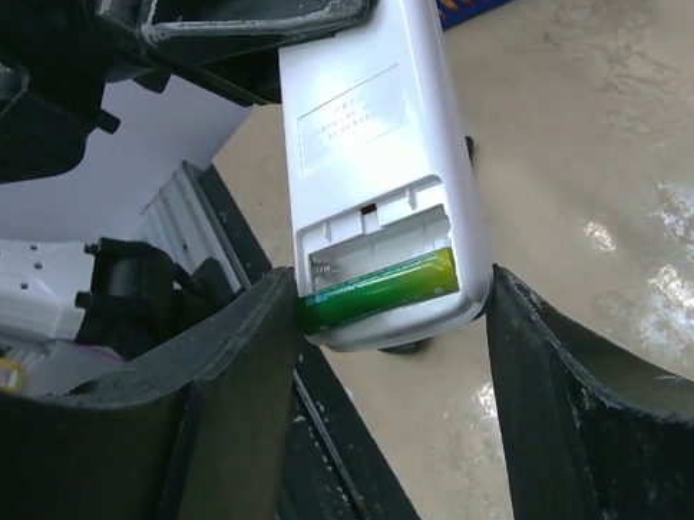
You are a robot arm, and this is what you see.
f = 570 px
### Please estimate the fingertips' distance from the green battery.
Around 1.9 cm.

